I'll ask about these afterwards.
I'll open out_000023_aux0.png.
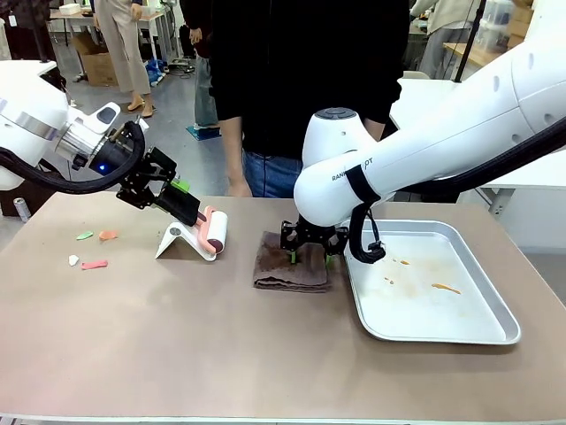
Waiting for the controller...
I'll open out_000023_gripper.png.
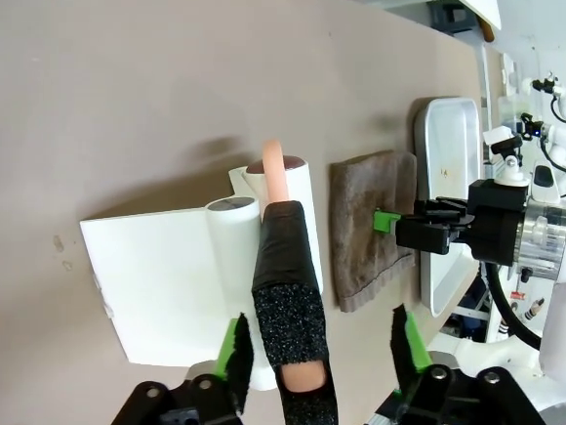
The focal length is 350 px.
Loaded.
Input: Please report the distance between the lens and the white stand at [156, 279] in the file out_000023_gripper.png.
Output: about 0.188 m
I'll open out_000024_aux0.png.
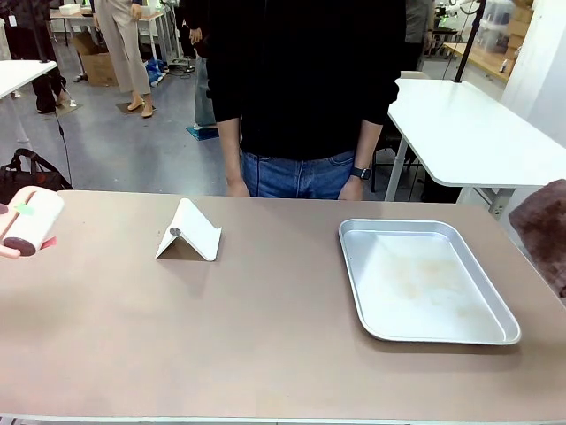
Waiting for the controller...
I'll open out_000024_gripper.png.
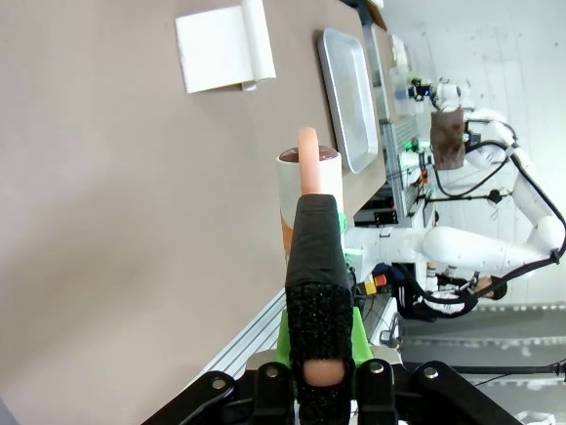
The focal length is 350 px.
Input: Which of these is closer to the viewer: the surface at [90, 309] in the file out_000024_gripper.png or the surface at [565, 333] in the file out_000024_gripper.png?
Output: the surface at [90, 309] in the file out_000024_gripper.png
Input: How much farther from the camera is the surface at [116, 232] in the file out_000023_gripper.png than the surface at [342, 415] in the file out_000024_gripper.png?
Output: 0.082 m
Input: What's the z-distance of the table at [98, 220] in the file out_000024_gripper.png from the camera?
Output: about 0.312 m
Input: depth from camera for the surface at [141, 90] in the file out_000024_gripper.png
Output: about 0.357 m
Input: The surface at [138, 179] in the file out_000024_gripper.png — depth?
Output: about 0.356 m
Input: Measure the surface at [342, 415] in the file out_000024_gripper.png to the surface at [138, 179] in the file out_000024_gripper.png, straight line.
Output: about 0.324 m
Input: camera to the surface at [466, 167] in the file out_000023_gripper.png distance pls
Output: about 0.665 m
